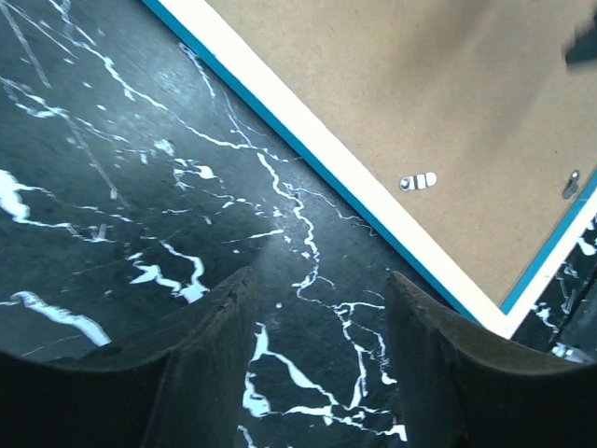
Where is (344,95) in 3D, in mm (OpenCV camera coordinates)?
(24, -67, 209)

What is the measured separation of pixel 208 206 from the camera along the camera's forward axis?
205mm

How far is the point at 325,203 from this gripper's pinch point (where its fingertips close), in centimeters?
8.2

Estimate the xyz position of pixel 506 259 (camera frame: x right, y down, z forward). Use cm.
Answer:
(13.9, 2.3, 26.0)

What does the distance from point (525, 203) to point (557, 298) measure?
0.094 metres

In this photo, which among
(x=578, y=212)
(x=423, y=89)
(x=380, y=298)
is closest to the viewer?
(x=423, y=89)

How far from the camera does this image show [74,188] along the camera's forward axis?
186 millimetres

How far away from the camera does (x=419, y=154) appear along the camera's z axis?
0.228 m

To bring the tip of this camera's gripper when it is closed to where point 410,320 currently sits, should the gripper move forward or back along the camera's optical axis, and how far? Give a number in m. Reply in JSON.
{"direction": "back", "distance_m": 0.042}

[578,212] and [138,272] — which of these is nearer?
[138,272]

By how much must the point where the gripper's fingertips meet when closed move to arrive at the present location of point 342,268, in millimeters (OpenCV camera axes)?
(18, 7, 85)

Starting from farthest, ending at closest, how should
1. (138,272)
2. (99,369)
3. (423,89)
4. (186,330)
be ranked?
(423,89) > (138,272) > (186,330) > (99,369)

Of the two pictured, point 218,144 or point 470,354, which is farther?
point 218,144

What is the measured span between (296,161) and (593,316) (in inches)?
11.31

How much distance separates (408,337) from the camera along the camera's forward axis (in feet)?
0.363

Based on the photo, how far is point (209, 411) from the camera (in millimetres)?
95

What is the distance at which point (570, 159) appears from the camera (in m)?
0.267

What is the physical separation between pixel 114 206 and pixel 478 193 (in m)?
0.206

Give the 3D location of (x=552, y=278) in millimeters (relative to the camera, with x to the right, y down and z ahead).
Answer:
(193, 42, 292)

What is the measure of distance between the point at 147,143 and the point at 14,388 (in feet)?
0.544

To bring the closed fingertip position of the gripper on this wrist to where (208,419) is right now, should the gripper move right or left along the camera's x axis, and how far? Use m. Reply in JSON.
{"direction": "left", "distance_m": 0.029}

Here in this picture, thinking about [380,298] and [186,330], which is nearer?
[186,330]

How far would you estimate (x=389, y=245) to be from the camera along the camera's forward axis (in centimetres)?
24.2

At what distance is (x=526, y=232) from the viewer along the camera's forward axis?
0.862ft

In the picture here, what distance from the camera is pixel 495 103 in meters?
0.241

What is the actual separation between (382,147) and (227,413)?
0.519 feet

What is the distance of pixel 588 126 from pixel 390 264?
177 millimetres
